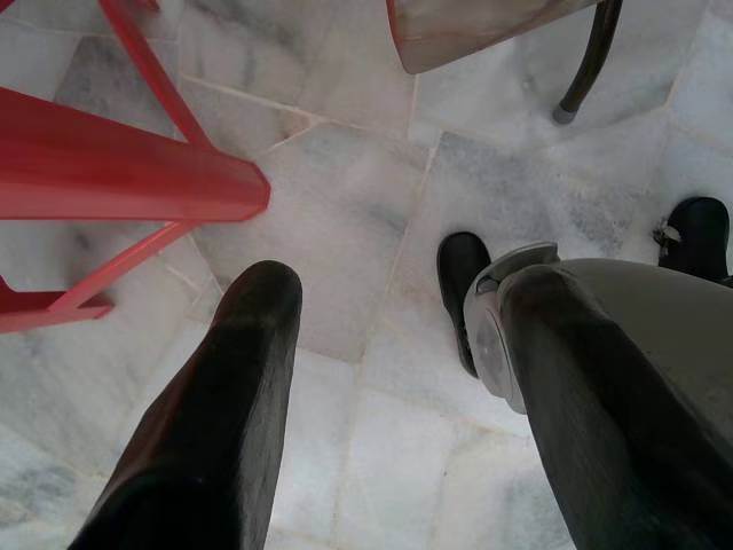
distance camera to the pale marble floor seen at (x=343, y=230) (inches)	25.1
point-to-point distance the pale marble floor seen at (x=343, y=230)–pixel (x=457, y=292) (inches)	6.9
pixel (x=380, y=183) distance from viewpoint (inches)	24.6
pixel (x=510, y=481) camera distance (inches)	25.8
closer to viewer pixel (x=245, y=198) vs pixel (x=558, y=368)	pixel (x=558, y=368)
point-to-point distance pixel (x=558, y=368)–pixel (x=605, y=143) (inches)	24.1
